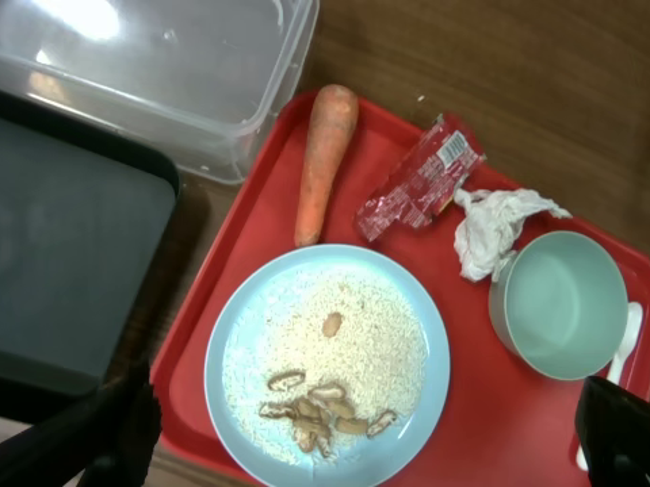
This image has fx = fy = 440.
what's the camera-frame offset from the pale blue plate at pixel [381, 455] to the carrot at pixel [335, 106] (left/right, up/down, forward/back)?
1: 1 in left, then 11 in up, then 0 in back
2: 1 in left, then 11 in down, then 0 in back
3: 1 in right, then 11 in up, then 0 in back
4: 1 in right, then 11 in down, then 0 in back
1
Which side of the red serving tray at pixel [504, 440] is the pale blue plate at pixel [381, 455] on in the image, left or right?
1: left
2: right
1
In the photo, does the carrot lie right or left of the white tissue?
1: left
2: right
1
For the pale blue plate at pixel [381, 455] to reach the white tissue, which vertical direction in the image does it need to move?
1: up
2: down
1
Does the white tissue need to move down or up in the image so that it reaches the red serving tray at pixel [504, 440]?
1: up
2: down
2
